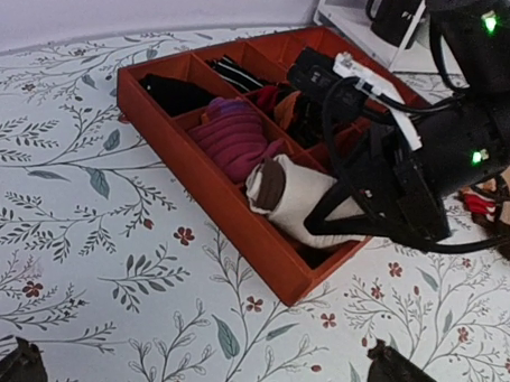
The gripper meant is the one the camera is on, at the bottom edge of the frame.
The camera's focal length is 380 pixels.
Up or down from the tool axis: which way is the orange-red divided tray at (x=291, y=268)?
down
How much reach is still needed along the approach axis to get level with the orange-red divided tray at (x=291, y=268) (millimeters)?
149 mm
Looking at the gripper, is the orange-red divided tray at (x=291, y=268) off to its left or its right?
right
